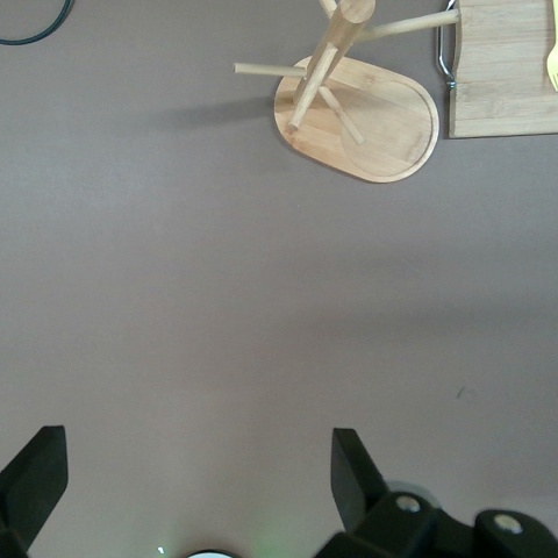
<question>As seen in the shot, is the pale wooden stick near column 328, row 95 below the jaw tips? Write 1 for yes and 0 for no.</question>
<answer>0</answer>
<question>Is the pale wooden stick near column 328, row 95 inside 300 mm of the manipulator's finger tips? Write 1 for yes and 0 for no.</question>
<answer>0</answer>
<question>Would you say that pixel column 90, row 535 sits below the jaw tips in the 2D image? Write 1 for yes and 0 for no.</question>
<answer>1</answer>
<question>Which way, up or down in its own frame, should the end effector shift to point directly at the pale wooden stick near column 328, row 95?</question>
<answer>up</answer>
